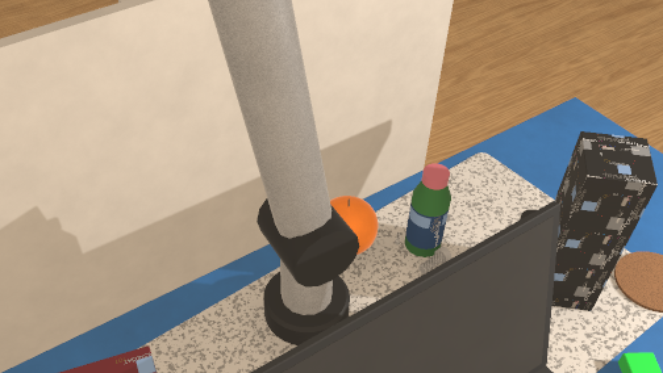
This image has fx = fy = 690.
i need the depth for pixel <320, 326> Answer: Close to 73.5 centimetres.
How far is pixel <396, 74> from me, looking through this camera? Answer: I'd estimate 130.4 centimetres.
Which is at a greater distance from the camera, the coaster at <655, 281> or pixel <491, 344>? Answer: The coaster at <655, 281> is farther.
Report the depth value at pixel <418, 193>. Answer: 80.4 centimetres.
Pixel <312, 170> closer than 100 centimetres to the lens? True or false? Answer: True
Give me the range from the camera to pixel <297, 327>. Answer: I'd say 73.3 centimetres.
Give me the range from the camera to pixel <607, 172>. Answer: It's about 67.6 centimetres away.
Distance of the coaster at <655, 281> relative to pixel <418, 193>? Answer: Close to 30.6 centimetres.
